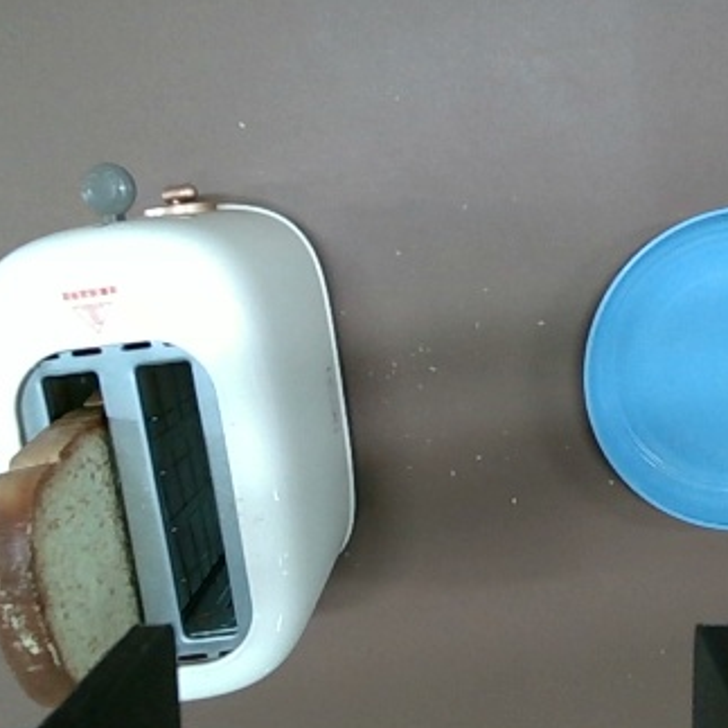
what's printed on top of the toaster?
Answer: there's a small line of red text with a faint red triangle below it.
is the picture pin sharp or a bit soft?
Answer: a bit soft
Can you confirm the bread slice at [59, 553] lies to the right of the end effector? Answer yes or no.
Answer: no
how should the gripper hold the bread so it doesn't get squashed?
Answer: grip it gently by its sides with light, even pressure.
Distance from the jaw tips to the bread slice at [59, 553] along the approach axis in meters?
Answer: about 0.171 m
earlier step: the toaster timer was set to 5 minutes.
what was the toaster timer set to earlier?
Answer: 5 minutes
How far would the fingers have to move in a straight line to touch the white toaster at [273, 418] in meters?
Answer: about 0.243 m
